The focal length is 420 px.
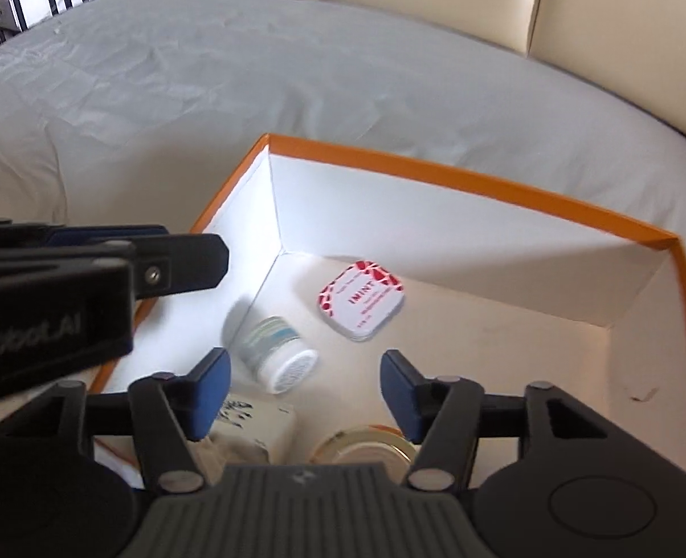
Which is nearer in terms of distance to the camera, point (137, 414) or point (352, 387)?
point (137, 414)

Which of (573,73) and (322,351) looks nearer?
(322,351)

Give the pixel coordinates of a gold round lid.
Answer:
(366,448)

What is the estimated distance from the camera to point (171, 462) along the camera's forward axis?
6.1cm

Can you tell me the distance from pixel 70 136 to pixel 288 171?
0.399 metres

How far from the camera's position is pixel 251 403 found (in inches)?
9.78

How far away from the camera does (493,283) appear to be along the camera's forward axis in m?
0.313

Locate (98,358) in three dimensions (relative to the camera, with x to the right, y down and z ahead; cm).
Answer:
(-5.2, 1.8, 8.0)

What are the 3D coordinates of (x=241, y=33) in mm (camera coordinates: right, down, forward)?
(-181, -449, 678)

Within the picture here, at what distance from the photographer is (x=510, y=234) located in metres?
0.272

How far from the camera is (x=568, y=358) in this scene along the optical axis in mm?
296

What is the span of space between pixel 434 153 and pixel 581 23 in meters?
0.433

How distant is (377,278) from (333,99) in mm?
307

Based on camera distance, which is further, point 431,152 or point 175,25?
point 175,25

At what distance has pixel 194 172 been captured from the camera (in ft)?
1.383

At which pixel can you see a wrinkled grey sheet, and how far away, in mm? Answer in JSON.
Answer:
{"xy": [200, 72], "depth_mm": 578}

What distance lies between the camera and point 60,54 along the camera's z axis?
68.2cm

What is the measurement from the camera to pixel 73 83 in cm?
58.0

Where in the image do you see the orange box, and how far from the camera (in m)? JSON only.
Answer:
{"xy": [485, 183], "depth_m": 0.248}

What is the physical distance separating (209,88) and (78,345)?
1.838 ft
